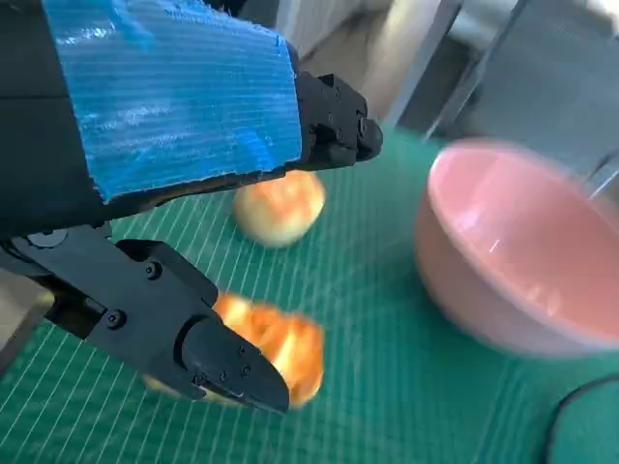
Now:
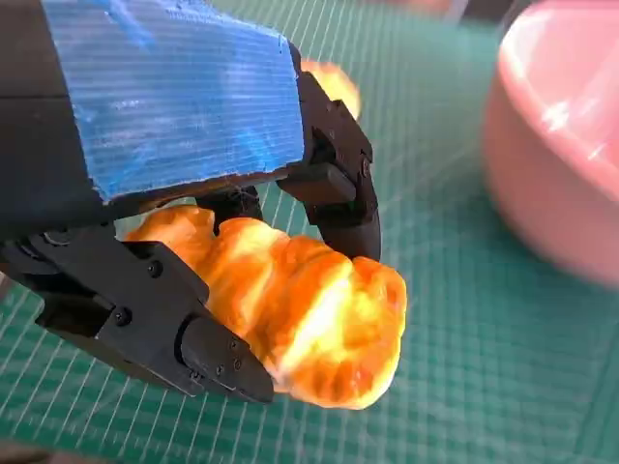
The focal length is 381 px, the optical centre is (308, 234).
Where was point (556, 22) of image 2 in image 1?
[461, 158]
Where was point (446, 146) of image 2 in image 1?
[387, 233]
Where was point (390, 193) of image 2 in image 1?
[345, 268]
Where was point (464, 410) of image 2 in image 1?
[399, 442]
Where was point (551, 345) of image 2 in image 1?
[462, 393]
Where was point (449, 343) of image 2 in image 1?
[388, 390]
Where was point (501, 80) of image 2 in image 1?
[427, 200]
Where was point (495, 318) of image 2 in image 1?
[422, 371]
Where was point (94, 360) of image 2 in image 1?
[105, 399]
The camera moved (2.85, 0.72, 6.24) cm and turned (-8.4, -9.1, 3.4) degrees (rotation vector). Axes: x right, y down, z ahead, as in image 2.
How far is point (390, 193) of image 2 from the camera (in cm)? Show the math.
Match in image 1: (345, 268)
Lens distortion: small
With the camera's turn undone = (345, 268) rotated by (8.4, 9.1, -3.4) degrees = (408, 208)
Parallax in x = 408 - 390 = 18 px
Pixels from centre = 408 - 308 = 100 px
Depth = (focal length * move right - pixels from centre * move ahead) / parallax = (381 * 2.85 - 100 * 6.24) / 18 = (1085.85 - 624) / 18 = 461.85 / 18 = 25.7 cm
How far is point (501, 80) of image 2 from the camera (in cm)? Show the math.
Match in image 1: (427, 200)
Lens distortion: small
With the camera's turn undone = (427, 200) rotated by (8.4, 9.1, -3.4) degrees = (498, 129)
Parallax in y = 129 - 80 = 49 px
Pixels from centre = 129 - 234 = -105 px
Depth = (focal length * move down - pixels from centre * move ahead) / parallax = (381 * 0.72 - (-105) * 6.24) / 49 = (274.32 - (-655.2)) / 49 = 929.52 / 49 = 19.0 cm
